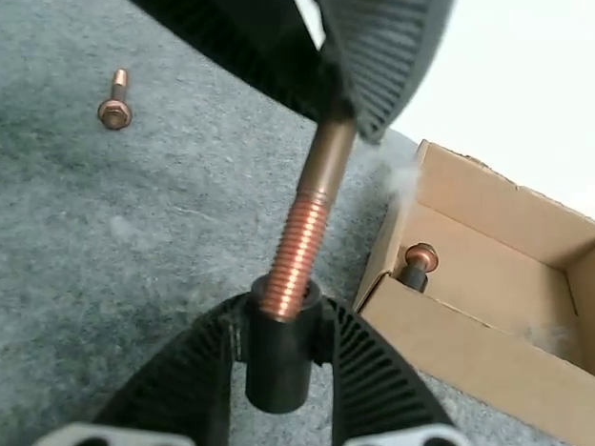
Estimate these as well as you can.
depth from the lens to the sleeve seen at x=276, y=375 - 113mm
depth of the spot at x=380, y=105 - 91mm
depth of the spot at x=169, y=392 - 84mm
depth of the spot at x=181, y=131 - 316mm
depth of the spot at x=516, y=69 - 354mm
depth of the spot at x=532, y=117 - 365mm
